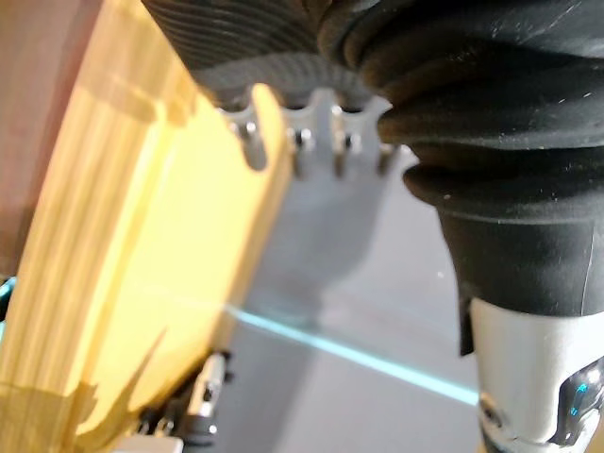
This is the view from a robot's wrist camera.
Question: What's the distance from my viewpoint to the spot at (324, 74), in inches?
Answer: 3.3 in

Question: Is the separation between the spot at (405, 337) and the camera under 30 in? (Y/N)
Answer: Y

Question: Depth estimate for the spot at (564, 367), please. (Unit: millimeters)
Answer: 72 mm

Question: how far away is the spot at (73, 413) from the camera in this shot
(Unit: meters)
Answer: 0.171 m

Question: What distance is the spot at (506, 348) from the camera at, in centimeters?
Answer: 7.9 cm

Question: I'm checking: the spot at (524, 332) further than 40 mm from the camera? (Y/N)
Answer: Y

